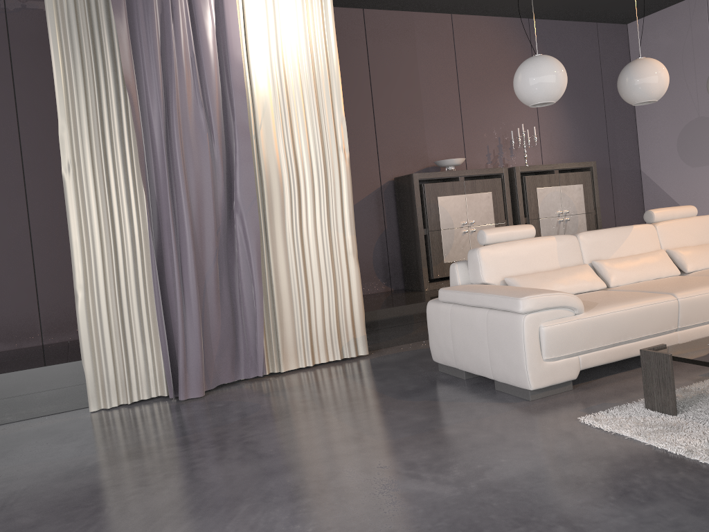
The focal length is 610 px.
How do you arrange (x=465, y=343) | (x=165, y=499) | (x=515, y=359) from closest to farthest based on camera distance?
(x=165, y=499) < (x=515, y=359) < (x=465, y=343)

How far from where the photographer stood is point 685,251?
14.1 feet

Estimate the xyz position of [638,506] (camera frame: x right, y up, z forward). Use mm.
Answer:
(894, -850, 1928)

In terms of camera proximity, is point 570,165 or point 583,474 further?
point 570,165

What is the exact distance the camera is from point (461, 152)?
6.25m

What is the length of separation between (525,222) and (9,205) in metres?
4.53

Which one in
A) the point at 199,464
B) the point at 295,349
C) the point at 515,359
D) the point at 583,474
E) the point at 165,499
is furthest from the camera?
the point at 295,349

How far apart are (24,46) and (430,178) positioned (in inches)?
137

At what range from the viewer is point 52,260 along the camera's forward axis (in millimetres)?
4682

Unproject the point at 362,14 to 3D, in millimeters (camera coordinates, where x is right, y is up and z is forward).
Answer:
(76, 2103, 5827)

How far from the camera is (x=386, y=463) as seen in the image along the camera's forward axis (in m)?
2.47

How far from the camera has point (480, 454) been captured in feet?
8.10

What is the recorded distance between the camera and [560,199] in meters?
6.25

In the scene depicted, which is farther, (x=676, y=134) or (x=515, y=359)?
(x=676, y=134)

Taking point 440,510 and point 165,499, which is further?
point 165,499

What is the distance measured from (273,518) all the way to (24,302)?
336cm

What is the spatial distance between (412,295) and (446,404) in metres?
2.23

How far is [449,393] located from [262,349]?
1277mm

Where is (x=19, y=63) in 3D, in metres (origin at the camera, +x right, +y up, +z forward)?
(-2.52, 1.30, 4.62)

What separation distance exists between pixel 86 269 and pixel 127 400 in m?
0.84

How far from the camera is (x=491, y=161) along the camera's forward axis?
641 centimetres

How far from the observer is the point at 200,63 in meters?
3.91

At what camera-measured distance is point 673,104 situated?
6827 mm
